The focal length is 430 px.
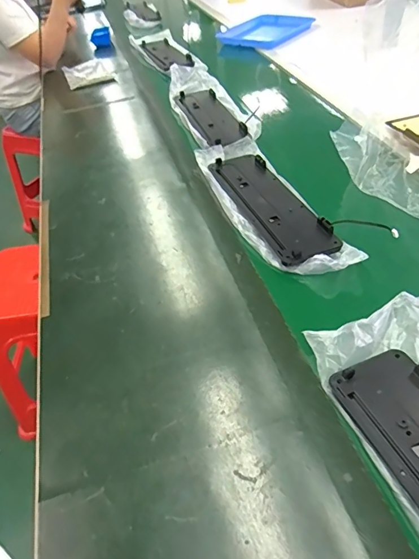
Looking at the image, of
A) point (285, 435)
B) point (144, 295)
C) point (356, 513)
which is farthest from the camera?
point (144, 295)

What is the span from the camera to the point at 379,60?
1414 millimetres

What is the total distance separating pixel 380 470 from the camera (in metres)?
0.44

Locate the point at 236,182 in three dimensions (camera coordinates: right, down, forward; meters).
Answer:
(0.054, -0.192, 0.854)

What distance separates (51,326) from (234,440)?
31.9cm

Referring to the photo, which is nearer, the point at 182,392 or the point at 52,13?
the point at 182,392

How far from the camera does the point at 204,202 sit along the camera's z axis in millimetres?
820

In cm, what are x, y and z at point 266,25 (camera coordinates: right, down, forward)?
(21.4, -95.7, 162.9)

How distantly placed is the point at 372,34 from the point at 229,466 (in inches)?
58.41

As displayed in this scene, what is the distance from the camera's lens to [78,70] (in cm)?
137.4

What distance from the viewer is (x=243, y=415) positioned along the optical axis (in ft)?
1.64

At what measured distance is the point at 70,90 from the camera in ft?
4.30

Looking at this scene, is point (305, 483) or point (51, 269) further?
point (51, 269)

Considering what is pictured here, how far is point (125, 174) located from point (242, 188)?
0.901 feet

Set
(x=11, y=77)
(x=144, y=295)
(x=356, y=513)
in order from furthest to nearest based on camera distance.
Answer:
(x=11, y=77) > (x=144, y=295) > (x=356, y=513)

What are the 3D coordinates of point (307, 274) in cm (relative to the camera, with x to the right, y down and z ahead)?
(15.1, -0.7, 66.6)

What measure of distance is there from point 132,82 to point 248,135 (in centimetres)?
55.4

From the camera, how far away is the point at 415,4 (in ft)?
4.23

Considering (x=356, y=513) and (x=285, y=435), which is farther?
(x=285, y=435)

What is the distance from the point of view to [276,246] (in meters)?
0.70

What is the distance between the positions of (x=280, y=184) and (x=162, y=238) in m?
0.25

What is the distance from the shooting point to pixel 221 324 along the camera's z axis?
1.964ft

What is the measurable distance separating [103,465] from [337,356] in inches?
11.80
